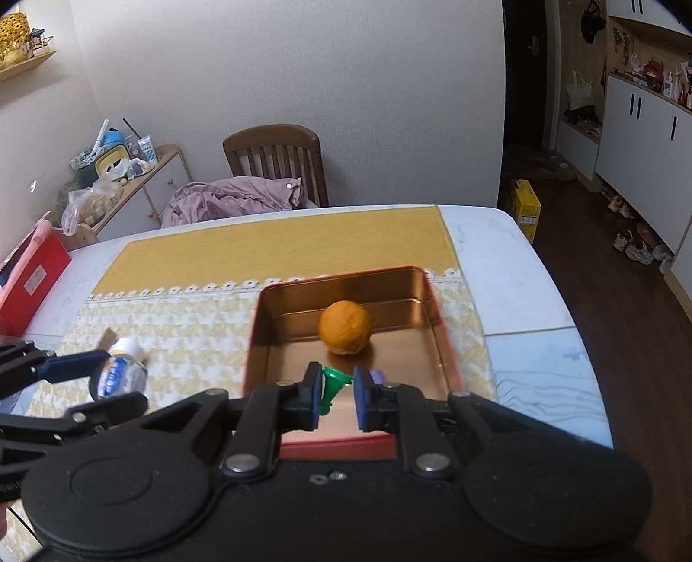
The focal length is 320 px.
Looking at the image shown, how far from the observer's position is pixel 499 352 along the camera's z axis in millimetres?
317

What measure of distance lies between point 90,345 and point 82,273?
305 mm

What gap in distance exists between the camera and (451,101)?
3.116 feet

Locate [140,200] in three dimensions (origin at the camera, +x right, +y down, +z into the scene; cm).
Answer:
(-65.7, -31.8, 88.9)

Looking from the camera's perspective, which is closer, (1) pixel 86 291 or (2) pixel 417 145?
(1) pixel 86 291

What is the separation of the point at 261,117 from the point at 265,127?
76 mm

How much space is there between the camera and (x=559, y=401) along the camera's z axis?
0.261 metres

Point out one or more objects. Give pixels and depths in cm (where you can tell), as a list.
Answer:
- wooden chair (277, 162): 111.2 cm
- white bottle (128, 348)

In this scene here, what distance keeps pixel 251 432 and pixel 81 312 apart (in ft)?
2.099

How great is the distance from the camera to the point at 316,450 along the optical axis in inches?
8.96

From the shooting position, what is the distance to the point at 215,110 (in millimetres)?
1001

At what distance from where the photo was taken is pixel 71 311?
499 millimetres

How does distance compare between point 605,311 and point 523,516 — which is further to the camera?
point 605,311

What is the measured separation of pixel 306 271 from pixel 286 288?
10.4 centimetres

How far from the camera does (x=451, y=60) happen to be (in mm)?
838

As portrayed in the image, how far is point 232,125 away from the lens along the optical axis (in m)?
1.051

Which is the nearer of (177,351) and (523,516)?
(523,516)

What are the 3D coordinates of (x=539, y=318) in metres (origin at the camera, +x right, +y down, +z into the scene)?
(0.244, 0.027, 0.337)
